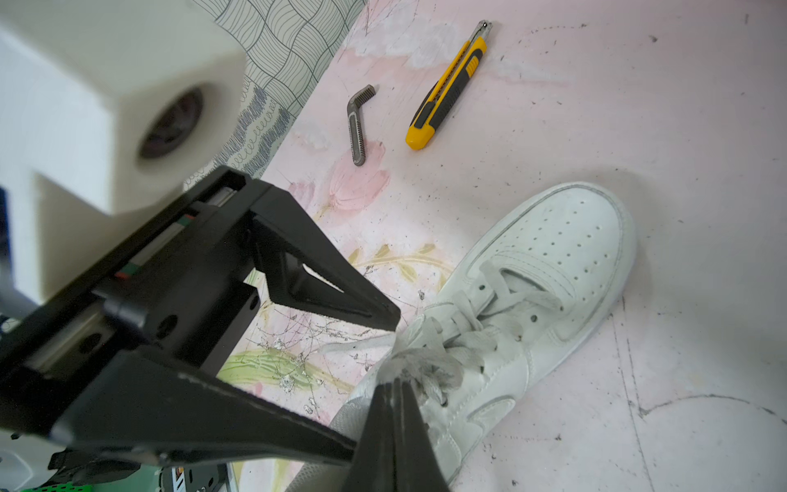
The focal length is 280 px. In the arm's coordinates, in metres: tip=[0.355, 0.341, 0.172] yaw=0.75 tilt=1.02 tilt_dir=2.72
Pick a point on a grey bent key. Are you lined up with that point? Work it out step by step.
Grey bent key: at (365, 94)
Spot straight below the gripper: (451, 392)
Gap right in the image ≈ -0.131 m
Gap up in the image ≈ 0.368 m
Image right, in the arm's axes = (cos(yaw), sin(yaw)) = (cos(0.75), sin(0.75)) = (0.732, 0.682)
Image up, in the arm's axes = (-sin(yaw), cos(yaw)) = (-0.682, 0.732)
Move = gap right · image right + gap up · image up = -0.131 · (0.732, 0.682) + 0.368 · (-0.682, 0.732) = (-0.347, 0.180) m
Target = tip + move = (0.355, 0.341) + (-0.347, 0.180) = (0.008, 0.521) m
Distance to move = √((-0.347)² + 0.180²) = 0.391 m
Lined up (within 0.02 m)? 0.391 ≥ 0.02, so no
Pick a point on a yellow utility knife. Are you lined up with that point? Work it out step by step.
Yellow utility knife: at (441, 98)
Spot straight below the gripper: (451, 392)
Gap right in the image ≈ -0.012 m
Gap up in the image ≈ 0.276 m
Image right, in the arm's axes = (cos(yaw), sin(yaw)) = (cos(0.75), sin(0.75)) = (0.732, 0.682)
Image up, in the arm's axes = (-sin(yaw), cos(yaw)) = (-0.682, 0.732)
Move = gap right · image right + gap up · image up = -0.012 · (0.732, 0.682) + 0.276 · (-0.682, 0.732) = (-0.197, 0.194) m
Target = tip + move = (0.355, 0.341) + (-0.197, 0.194) = (0.158, 0.535) m
Distance to move = √((-0.197)² + 0.194²) = 0.276 m
Lined up (within 0.02 m)? 0.276 ≥ 0.02, so no
